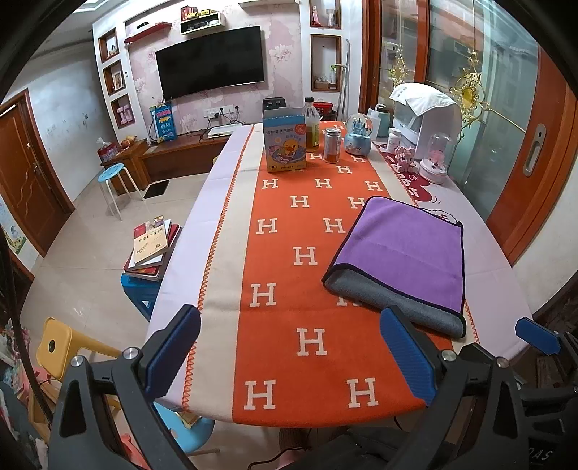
Q1. Camera-to-spot at pixel x=260, y=158 range, in centimetres? Number only.
A1. 73.2

Q2. how far between the spot at pixel x=303, y=205 and the spot at pixel x=267, y=146
Measure in centimetres. Number only.
A2. 20.8

Q3. depth from camera for the spot at pixel x=114, y=172
Measure in centimetres. Number only.
A3. 150.8

Q4. closer to camera: the spot at pixel x=234, y=124 or the spot at pixel x=267, y=146?
A4. spot at pixel x=267, y=146

Q5. Depth to the spot at pixel x=371, y=363, please. Measure in centimetres. Number only.
A5. 29.1

Q6. Let me know how far beyond the spot at pixel x=303, y=205 the spot at pixel x=149, y=266 sits along the viewing direction. Measure in centimetres. Number only.
A6. 14.3

